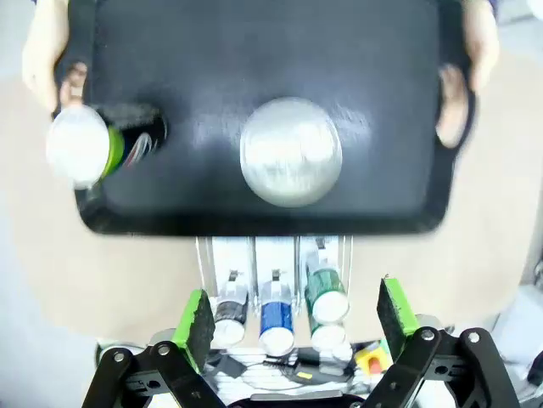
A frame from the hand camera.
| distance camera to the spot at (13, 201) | 50.1 centimeters |
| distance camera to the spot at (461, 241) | 51.7 centimeters |
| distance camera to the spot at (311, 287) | 42.9 centimeters |
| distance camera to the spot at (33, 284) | 56.3 centimeters |
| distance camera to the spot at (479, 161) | 46.9 centimeters |
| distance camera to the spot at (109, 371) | 9.0 centimeters |
